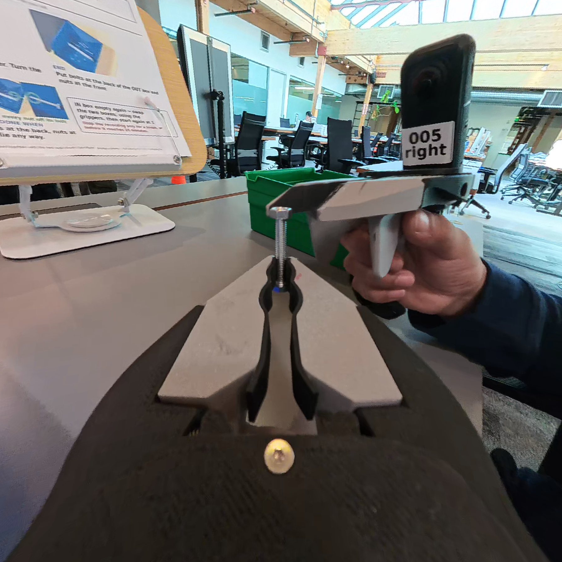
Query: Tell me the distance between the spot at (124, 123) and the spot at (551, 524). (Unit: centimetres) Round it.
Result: approximately 63 cm
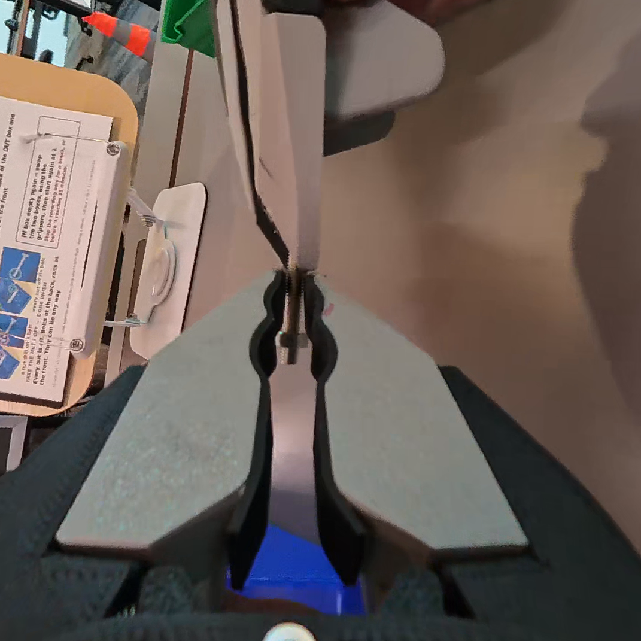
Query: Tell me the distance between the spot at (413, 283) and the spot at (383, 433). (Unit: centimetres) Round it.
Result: approximately 23 cm
